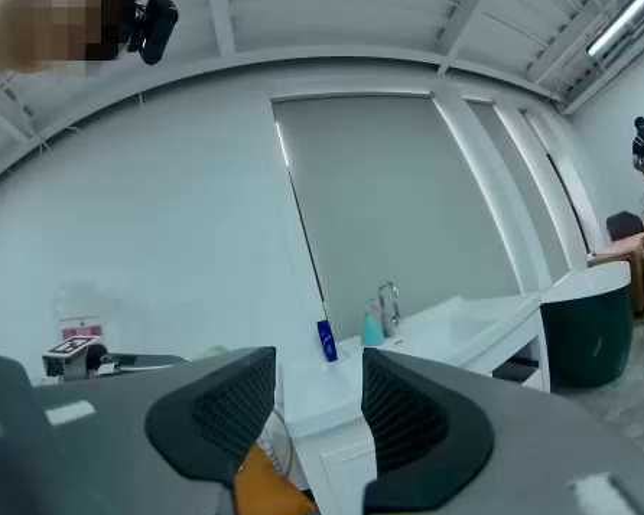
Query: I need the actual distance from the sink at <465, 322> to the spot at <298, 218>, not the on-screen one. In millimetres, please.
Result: 941 millimetres or so.
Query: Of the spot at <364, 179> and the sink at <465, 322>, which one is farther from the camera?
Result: I'd go with the spot at <364, 179>.
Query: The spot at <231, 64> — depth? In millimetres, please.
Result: 1158 millimetres, roughly.
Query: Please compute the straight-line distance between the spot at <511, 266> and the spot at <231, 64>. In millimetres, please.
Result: They're about 2657 millimetres apart.
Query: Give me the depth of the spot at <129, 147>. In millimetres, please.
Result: 1054 millimetres or so.
